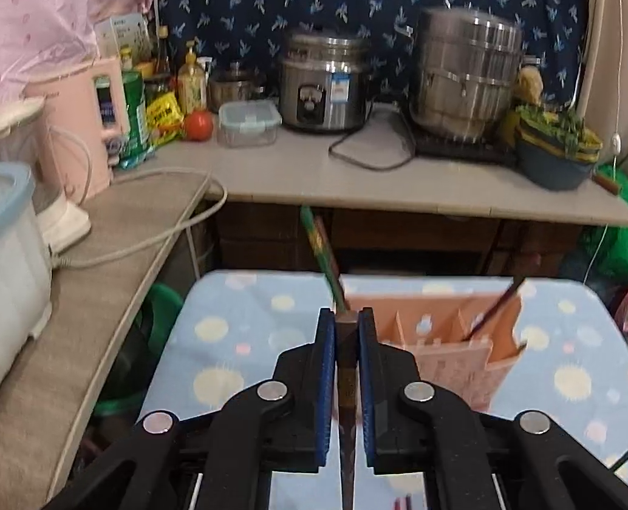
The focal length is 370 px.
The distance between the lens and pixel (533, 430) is 5.8 cm.
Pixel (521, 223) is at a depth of 86.8 cm.
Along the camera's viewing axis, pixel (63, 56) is 64.0 cm out.
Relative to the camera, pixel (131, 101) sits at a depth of 69.6 cm.
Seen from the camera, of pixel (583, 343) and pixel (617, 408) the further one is pixel (583, 343).
